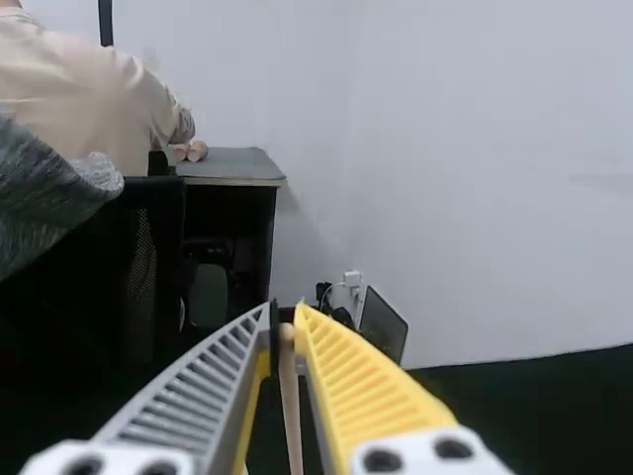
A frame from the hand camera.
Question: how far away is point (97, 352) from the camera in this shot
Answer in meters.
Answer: 0.578 m

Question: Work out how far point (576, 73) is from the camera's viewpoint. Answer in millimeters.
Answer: 727 mm

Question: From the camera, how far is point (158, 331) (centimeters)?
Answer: 62.4 cm

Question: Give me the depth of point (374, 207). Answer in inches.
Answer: 52.3 in

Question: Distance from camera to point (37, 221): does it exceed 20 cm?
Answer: yes

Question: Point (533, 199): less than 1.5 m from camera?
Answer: yes

